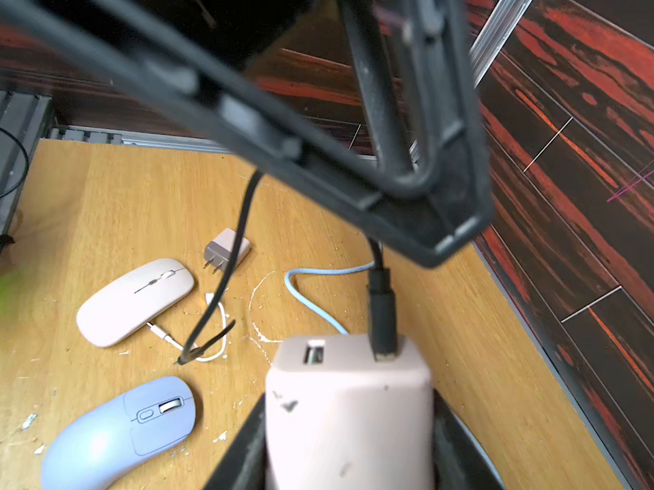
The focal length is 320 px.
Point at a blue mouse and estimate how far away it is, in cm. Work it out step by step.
Pixel: (143, 421)
Edge pixels: (96, 408), (134, 466)
Size in the image = sqrt((134 - 96)^2 + (466 - 408)^2) = 69 px
Physical size ≈ 5.5 cm
Depth = focal length * physical size / size in the image = 320 * 5.5 / 69 = 25.5 cm
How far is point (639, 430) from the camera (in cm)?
44.2
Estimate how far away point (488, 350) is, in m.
0.495
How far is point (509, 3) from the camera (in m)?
0.580
